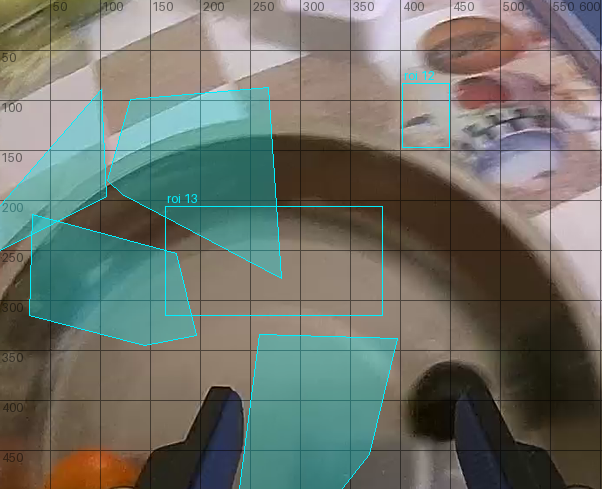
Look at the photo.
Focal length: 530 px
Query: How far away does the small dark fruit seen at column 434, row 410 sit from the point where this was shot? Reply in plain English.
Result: Looking through the camera, the small dark fruit seen at column 434, row 410 is about 15.4 cm away.
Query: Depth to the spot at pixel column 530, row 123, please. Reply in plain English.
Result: Measured from the camera, the spot at pixel column 530, row 123 is 21.1 cm away.
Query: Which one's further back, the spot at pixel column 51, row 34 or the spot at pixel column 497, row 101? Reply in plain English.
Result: Of the spot at pixel column 51, row 34 and the spot at pixel column 497, row 101, the camera is farther from the spot at pixel column 51, row 34.
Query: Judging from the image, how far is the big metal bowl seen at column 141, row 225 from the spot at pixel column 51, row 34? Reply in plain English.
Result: Straight-line distance, the big metal bowl seen at column 141, row 225 to the spot at pixel column 51, row 34: 18.1 cm.
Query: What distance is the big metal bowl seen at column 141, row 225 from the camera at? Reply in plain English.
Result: The depth of the big metal bowl seen at column 141, row 225 is 20.2 cm.
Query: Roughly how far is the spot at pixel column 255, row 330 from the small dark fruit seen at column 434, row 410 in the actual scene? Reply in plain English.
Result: The real-world distance between the spot at pixel column 255, row 330 and the small dark fruit seen at column 434, row 410 is approximately 7.3 cm.
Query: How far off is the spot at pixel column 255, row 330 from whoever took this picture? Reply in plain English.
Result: The spot at pixel column 255, row 330 appears at a camera distance of 19.3 cm.
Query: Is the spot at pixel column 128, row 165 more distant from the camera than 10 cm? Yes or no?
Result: Yes
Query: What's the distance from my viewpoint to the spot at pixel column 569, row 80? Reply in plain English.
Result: The distance from the camera to the spot at pixel column 569, row 80 is 21.8 cm.
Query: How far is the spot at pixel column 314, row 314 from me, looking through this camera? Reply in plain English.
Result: From where the picture was taken, the spot at pixel column 314, row 314 is about 19.2 cm away.
